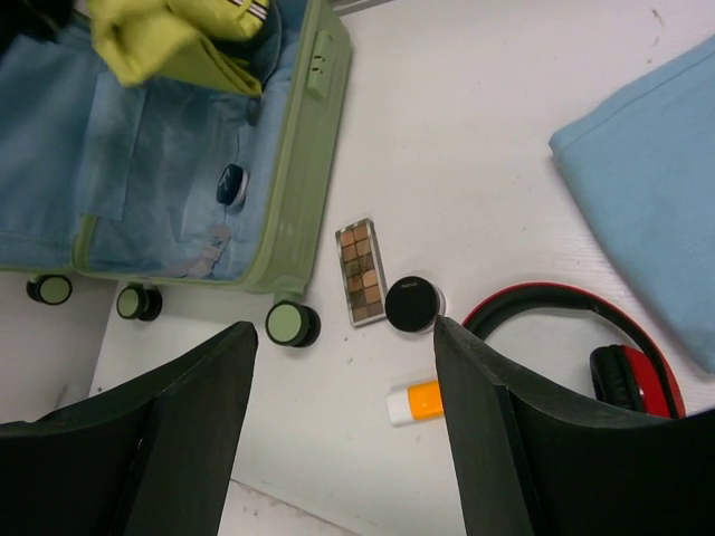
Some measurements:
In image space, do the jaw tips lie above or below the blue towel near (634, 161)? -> below
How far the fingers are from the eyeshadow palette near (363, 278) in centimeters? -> roughly 39.2 centimeters
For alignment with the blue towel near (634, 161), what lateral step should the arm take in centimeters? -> right 25.2 centimeters
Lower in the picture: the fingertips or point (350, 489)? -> point (350, 489)
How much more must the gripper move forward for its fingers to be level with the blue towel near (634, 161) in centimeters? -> roughly 24.4 centimeters
